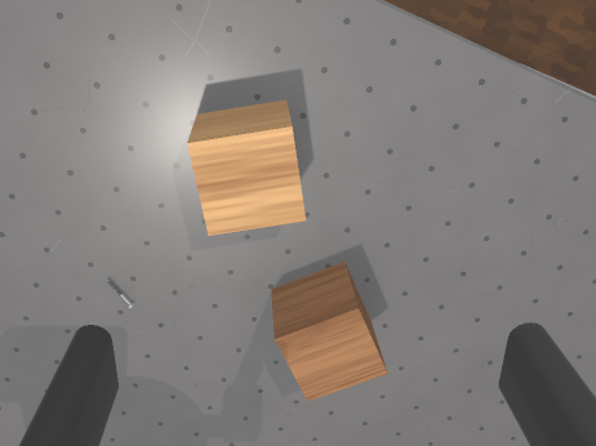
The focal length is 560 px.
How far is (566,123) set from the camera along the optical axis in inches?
14.59

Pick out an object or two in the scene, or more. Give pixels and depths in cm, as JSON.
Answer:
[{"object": "cube", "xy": [247, 168], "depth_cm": 30.7}, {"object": "bolt", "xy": [120, 293], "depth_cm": 40.0}]

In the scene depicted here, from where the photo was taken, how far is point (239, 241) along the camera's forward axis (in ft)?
1.287

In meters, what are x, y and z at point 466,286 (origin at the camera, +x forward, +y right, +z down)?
(0.423, 0.124, 0.047)

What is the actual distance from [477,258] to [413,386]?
4.83 inches

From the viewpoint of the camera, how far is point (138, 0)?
12.43 inches

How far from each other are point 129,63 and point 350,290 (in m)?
0.201

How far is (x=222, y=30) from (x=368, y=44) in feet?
0.290

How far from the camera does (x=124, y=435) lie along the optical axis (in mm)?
466

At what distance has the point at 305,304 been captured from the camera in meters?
0.380

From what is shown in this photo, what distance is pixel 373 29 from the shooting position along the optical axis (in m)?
0.334

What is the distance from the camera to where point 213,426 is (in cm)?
46.8

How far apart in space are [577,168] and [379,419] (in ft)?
0.821

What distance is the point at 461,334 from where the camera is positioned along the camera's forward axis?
0.443m

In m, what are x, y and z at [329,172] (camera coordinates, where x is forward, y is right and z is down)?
(0.374, 0.021, -0.034)
